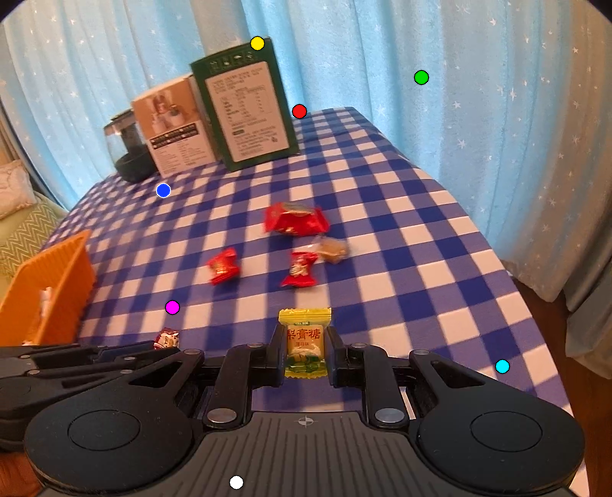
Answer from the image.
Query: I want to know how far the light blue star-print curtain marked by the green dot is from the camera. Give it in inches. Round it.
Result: 22
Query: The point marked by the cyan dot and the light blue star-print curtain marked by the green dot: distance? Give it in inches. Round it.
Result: 27
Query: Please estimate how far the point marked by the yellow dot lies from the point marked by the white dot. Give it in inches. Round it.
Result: 18
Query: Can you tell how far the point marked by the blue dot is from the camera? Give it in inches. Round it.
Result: 19
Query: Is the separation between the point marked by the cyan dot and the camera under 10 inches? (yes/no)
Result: Yes
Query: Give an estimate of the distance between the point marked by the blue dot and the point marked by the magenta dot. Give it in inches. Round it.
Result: 12
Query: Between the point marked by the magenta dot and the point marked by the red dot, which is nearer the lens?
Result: point marked by the magenta dot
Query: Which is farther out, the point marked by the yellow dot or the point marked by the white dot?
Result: point marked by the yellow dot
